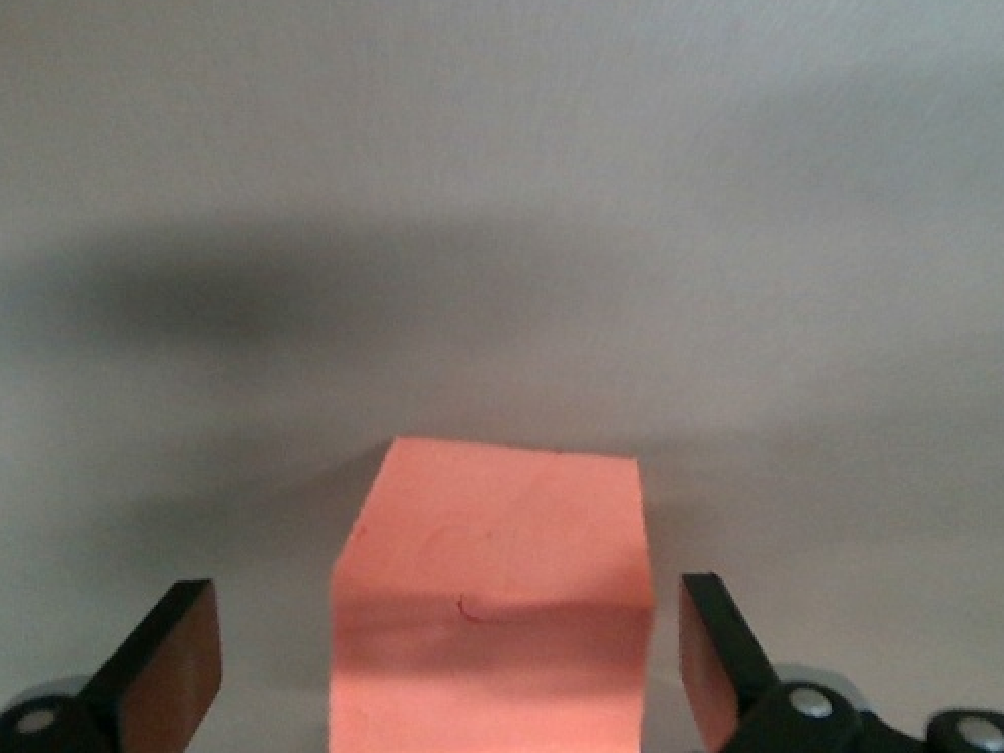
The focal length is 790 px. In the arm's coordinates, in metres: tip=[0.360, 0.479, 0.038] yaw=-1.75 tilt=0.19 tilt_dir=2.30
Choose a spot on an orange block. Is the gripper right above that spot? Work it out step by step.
Orange block: pixel (491, 577)
Going straight down, the gripper lands at: (452, 587)
Offset right in the picture ≈ 0.011 m
Offset up in the picture ≈ 0.014 m
Picture right, in the arm's axes = (cos(yaw), sin(yaw)) = (cos(-1.75), sin(-1.75)) = (-0.178, -0.984)
Picture up, in the arm's axes = (-sin(yaw), cos(yaw)) = (0.984, -0.178)
Move = offset right * picture right + offset up * picture up = 0.011 * (-0.178, -0.984) + 0.014 * (0.984, -0.178) = (0.012, -0.013) m
New position = tip + move = (0.360, 0.479) + (0.012, -0.013) = (0.372, 0.466) m
Distance to move = sqrt(0.012^2 + (-0.013)^2) = 0.018 m
Lined up (within 0.02 m)? 0.018 < 0.02, so yes
